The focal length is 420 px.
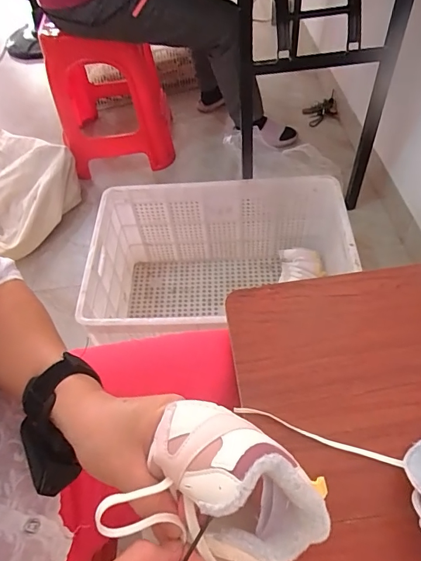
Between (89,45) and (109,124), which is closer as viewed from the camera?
(89,45)

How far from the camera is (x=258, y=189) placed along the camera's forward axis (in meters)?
1.07

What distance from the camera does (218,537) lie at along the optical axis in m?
0.24

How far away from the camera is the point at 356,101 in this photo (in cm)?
170.0

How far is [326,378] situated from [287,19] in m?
0.94

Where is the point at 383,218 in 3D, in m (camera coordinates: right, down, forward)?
(0.563, -0.202, 1.368)

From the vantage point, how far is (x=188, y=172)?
5.415 ft

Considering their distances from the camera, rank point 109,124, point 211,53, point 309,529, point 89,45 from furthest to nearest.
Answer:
point 109,124 > point 211,53 > point 89,45 > point 309,529

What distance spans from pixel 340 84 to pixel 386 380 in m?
1.55

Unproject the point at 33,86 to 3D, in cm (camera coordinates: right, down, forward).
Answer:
(-89.4, -98.0, 213.0)

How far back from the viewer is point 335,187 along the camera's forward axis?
3.408 feet

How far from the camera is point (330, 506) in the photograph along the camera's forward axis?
421 millimetres

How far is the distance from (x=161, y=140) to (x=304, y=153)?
561 mm

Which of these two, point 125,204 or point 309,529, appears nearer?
point 309,529

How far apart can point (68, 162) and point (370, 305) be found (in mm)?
1193

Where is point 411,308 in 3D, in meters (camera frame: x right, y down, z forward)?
(0.264, 0.036, 0.551)

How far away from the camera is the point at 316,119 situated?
1.70m

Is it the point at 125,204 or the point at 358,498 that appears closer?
the point at 358,498

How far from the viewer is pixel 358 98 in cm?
169.0

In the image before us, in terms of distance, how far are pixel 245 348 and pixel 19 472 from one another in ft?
0.92

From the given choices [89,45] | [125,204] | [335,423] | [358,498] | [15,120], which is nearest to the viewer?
[358,498]

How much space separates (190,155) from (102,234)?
29.70 inches

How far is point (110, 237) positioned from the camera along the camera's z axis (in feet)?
3.52
